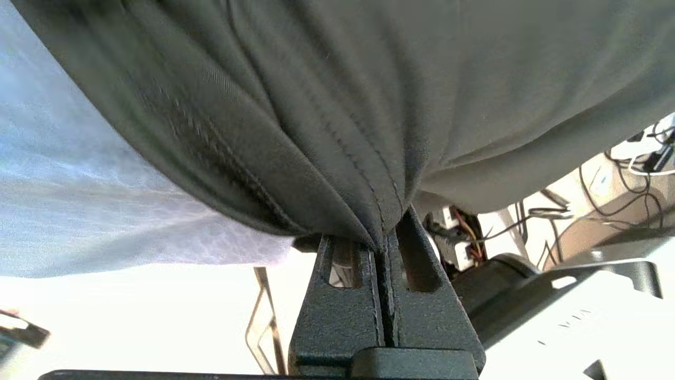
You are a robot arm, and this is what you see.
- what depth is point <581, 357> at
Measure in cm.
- About 30.0 cm.
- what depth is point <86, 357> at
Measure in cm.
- About 66.8 cm.
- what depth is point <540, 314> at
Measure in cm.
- About 30.7 cm.
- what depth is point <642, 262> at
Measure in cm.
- About 31.4 cm.
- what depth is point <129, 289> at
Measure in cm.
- About 66.8 cm.
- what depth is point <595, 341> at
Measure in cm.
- About 30.4 cm.
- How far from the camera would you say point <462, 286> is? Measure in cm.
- About 41.5 cm.
